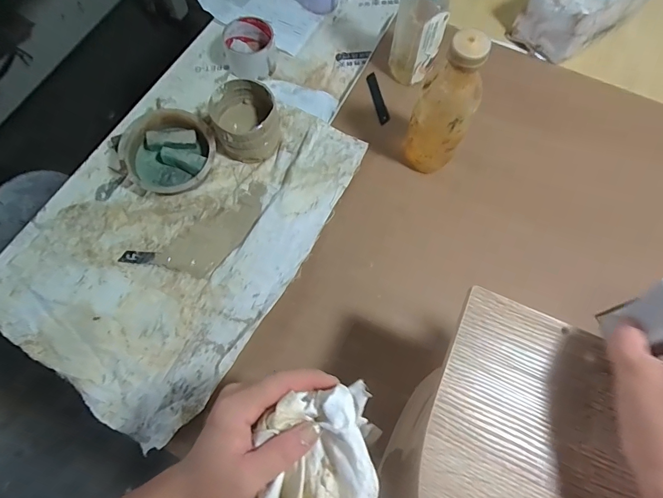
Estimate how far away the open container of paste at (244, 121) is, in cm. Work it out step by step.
Edges: (245, 79), (246, 163)
Real size ≈ 12.0 cm
Size in pixels = √((246 - 245)² + (163 - 79)²) = 84 px
Focal length ≈ 400 px
Distance = focal length × real size / size in pixels = 400 × 12.0 / 84 = 57.1 cm
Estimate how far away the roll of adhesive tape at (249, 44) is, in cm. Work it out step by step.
Edges: (249, 16), (249, 79)
Real size ≈ 10.1 cm
Size in pixels = 79 - 16 = 63 px
Distance = focal length × real size / size in pixels = 400 × 10.1 / 63 = 64.1 cm
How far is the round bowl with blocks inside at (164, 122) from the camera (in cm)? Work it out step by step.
Edges: (117, 152), (215, 151)
Real size ≈ 14.1 cm
Size in pixels = √((215 - 117)² + (152 - 151)²) = 98 px
Distance = focal length × real size / size in pixels = 400 × 14.1 / 98 = 57.6 cm
